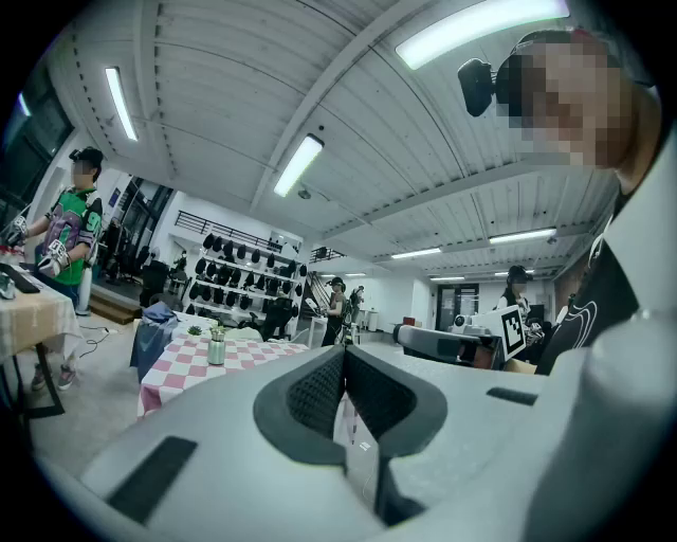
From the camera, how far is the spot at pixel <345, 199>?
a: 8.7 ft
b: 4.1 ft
a
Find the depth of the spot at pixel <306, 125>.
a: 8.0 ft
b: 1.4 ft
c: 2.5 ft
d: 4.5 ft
d
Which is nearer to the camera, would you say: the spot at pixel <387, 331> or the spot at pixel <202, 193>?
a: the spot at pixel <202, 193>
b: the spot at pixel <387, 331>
a
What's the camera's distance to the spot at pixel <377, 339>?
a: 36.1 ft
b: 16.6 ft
b
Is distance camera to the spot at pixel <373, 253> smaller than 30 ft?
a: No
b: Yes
b
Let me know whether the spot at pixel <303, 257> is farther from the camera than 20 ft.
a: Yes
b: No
b
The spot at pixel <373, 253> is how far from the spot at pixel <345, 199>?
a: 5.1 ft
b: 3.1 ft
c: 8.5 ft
c
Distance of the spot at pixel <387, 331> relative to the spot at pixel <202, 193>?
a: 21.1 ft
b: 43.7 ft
a
